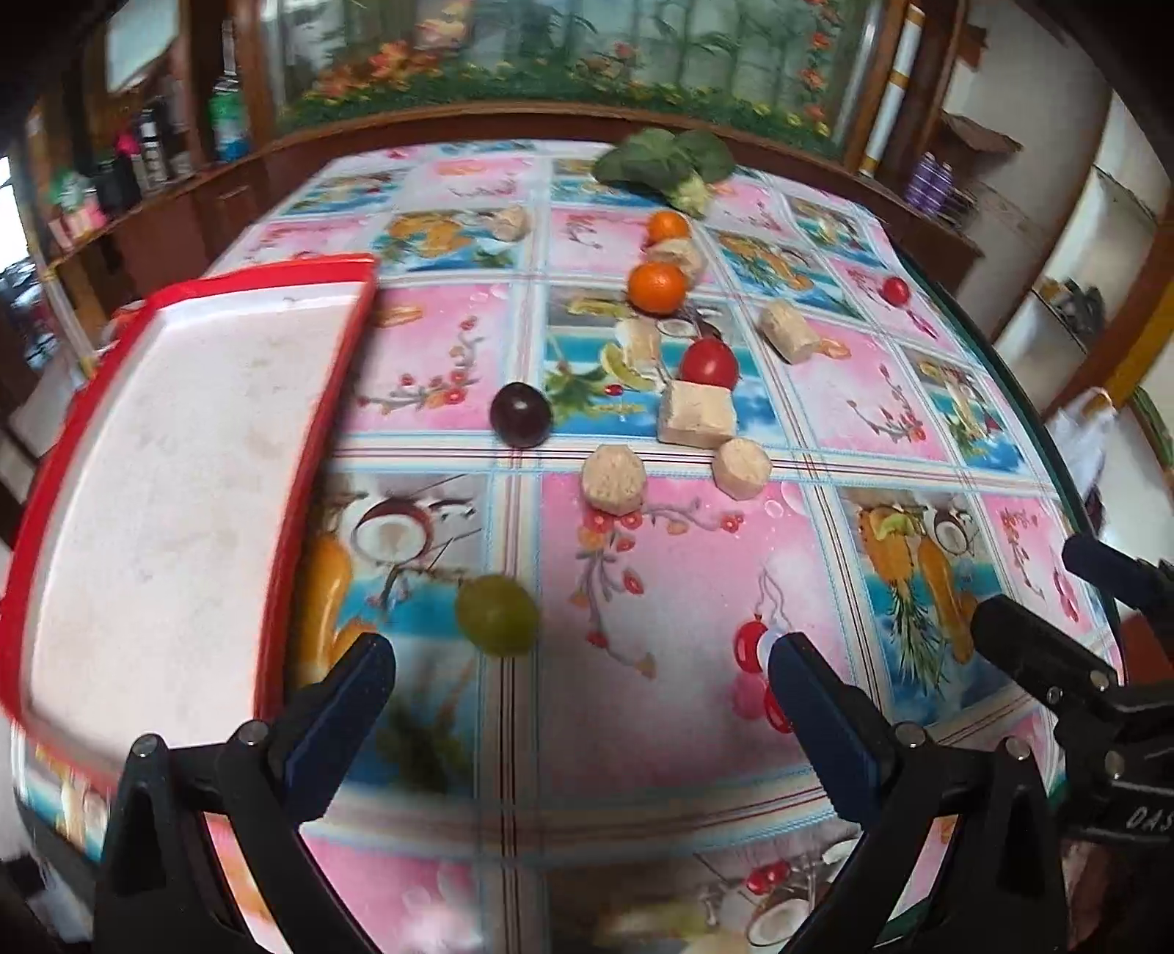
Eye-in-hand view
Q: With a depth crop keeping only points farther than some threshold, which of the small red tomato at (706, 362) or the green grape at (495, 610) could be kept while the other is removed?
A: The small red tomato.
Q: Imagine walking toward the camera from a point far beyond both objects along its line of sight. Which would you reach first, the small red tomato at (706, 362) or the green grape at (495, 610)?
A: The small red tomato.
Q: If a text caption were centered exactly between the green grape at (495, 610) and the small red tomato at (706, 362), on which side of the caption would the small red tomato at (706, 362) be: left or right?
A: Right.
